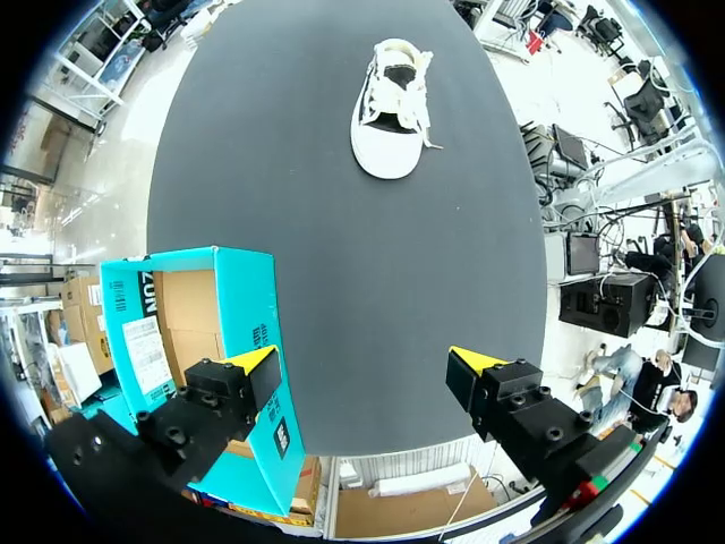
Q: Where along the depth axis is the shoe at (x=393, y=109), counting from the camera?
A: 9.6 in
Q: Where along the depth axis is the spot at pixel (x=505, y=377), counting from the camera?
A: 2.6 in
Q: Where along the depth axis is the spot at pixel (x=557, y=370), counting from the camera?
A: 44.4 in
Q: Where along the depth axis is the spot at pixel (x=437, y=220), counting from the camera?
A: 12.4 in
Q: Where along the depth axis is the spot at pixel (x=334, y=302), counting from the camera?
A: 12.4 in
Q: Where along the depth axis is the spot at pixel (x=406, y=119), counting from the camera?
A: 9.6 in
